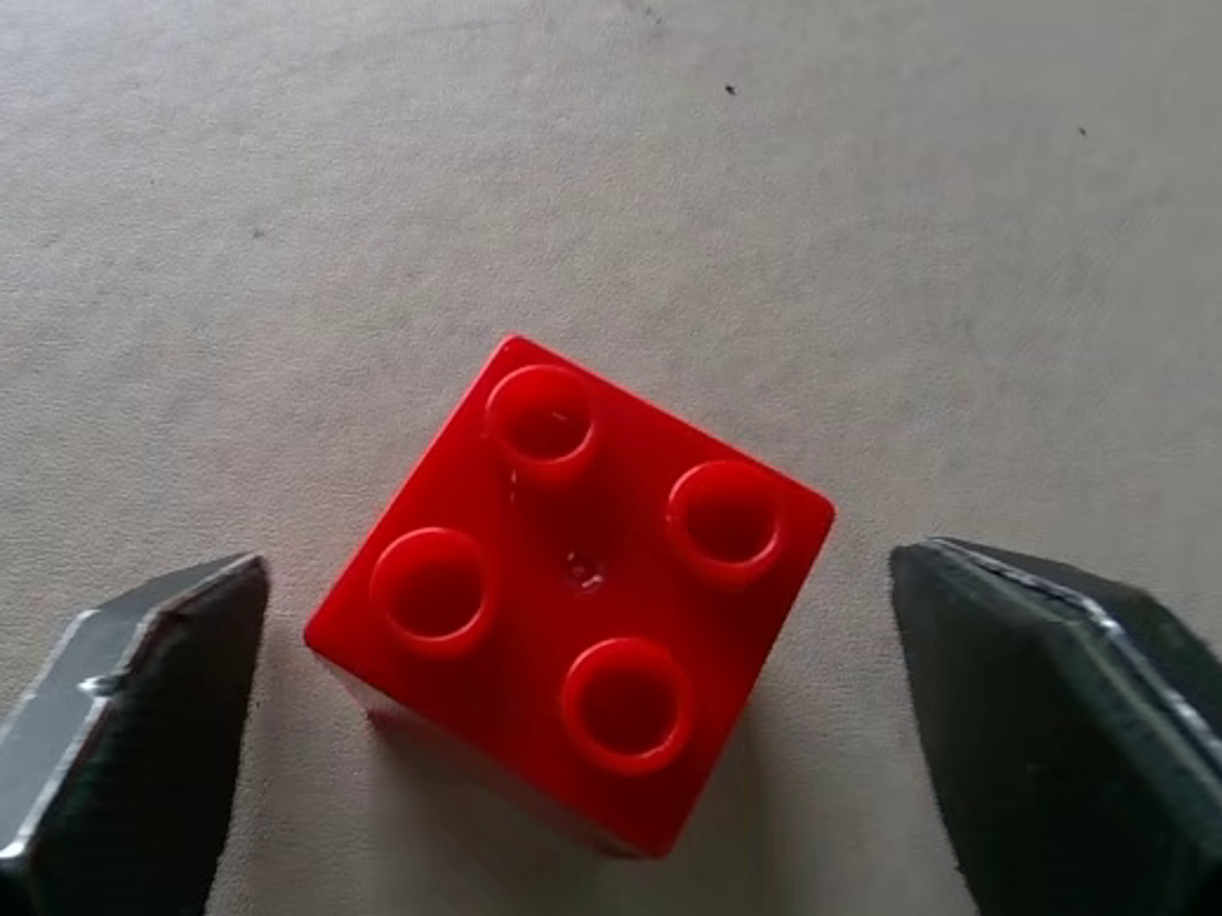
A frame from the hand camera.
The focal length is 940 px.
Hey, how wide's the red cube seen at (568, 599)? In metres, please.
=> Probably around 0.035 metres.
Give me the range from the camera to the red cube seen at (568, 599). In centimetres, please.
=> It's roughly 8.1 centimetres from the lens.
